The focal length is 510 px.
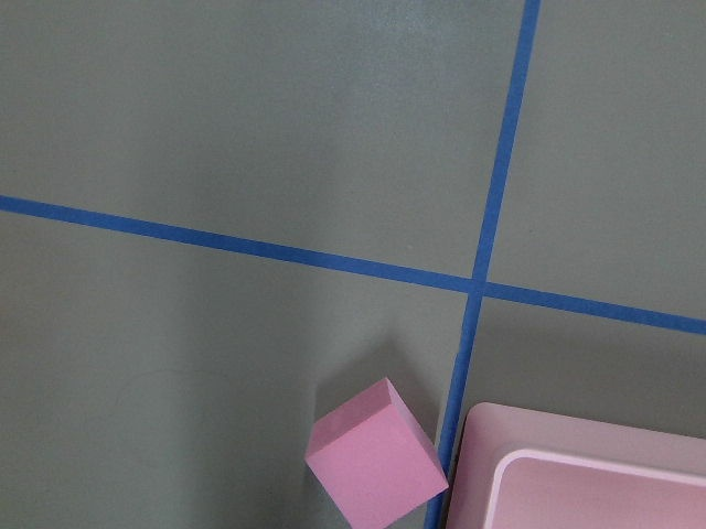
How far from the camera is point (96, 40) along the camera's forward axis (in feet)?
1.119

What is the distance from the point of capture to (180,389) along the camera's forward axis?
0.354m

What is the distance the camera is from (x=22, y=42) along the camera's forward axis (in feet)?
1.121

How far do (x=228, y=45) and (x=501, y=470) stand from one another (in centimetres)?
30.6

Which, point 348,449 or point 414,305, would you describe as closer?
point 348,449

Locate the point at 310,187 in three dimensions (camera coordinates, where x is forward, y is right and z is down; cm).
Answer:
(34.4, -2.9, -5.1)

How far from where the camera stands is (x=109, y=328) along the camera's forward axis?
1.154 ft

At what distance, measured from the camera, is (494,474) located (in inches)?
9.93

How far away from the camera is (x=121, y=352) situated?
35.3 cm

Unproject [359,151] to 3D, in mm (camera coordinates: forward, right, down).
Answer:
(342, 4, -75)

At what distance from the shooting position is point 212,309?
350 mm

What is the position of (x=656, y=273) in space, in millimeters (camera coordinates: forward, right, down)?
(344, 206, 8)

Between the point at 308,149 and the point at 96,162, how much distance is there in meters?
0.144

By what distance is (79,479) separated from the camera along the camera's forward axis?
1.176ft

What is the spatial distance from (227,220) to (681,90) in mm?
316

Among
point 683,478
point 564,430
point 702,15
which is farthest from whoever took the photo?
point 702,15

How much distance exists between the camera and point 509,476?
0.353 meters

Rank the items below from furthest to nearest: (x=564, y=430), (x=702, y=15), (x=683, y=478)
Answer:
(x=702, y=15) → (x=564, y=430) → (x=683, y=478)

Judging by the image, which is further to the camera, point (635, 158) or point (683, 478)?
point (635, 158)

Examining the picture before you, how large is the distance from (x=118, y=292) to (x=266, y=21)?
20.9cm

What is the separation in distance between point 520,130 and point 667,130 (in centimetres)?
9.9

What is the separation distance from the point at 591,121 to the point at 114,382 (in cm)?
37.1

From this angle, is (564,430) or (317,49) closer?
(564,430)
